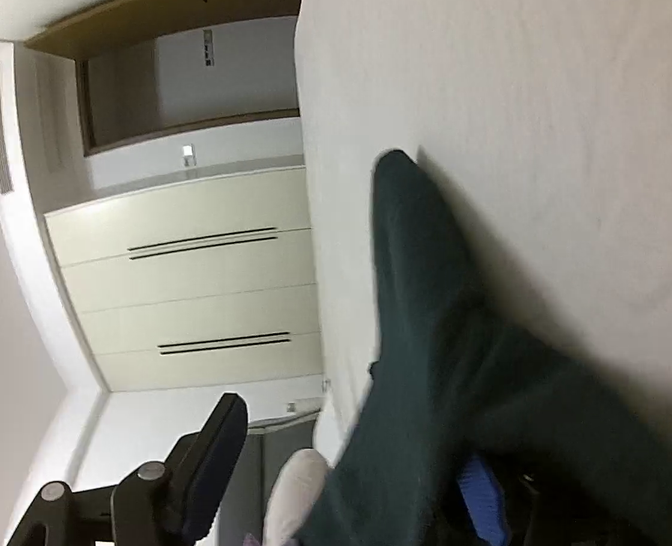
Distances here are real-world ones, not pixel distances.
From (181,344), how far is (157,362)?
27.9 cm

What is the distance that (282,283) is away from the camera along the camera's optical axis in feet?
8.073

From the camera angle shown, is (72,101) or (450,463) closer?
(450,463)

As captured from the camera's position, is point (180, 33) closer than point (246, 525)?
No

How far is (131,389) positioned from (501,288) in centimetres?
316.1

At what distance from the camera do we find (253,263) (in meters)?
2.385

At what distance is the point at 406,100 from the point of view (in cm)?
21.7

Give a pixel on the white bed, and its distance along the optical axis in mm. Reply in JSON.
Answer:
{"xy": [581, 66], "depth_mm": 73}

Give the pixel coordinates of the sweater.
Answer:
(461, 396)

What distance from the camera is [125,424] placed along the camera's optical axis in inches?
90.28

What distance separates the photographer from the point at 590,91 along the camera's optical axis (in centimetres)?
7.3

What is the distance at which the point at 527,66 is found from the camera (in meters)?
0.097

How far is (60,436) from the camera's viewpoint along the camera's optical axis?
2.043 metres

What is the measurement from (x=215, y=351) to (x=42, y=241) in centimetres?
155.8

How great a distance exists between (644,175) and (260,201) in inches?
90.68

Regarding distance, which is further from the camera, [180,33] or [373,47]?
[180,33]

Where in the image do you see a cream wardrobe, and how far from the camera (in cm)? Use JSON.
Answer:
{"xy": [197, 282], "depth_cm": 237.1}

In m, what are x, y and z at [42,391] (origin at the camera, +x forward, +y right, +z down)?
(2.216, -2.444, 0.919)

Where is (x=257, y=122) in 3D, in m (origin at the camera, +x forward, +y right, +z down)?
(2.519, -0.578, -1.113)

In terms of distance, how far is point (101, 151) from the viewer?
2.399 m
